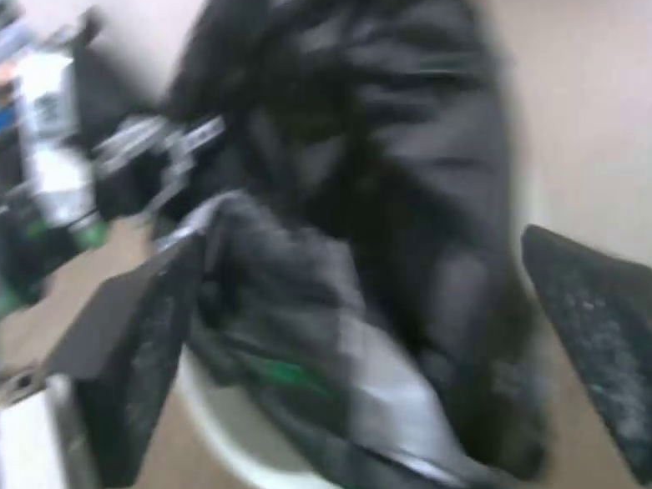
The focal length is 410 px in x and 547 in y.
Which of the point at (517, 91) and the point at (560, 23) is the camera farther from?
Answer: the point at (517, 91)
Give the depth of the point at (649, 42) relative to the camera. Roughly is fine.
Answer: 40cm
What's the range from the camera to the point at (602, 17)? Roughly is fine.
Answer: 42cm
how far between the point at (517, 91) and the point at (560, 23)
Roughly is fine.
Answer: 9cm
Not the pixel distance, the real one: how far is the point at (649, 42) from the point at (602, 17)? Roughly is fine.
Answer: 5cm
